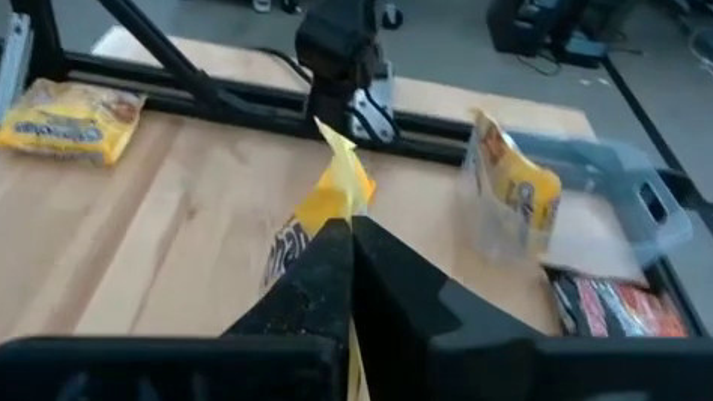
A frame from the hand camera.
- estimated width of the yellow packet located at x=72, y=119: 14.0 cm.
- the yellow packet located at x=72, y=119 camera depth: 54.1 cm.
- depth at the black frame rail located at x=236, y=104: 60.9 cm.
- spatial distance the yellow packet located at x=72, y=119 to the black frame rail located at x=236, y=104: 19.0 cm.
